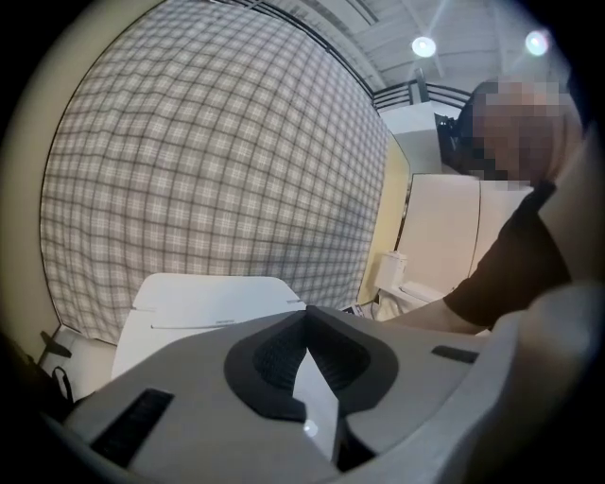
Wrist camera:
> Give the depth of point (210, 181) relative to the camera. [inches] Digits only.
15.1
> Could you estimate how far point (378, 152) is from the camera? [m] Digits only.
0.963
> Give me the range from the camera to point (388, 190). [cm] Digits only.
118.8
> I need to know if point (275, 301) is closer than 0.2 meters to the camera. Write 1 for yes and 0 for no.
0
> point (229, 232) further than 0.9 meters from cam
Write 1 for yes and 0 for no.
0
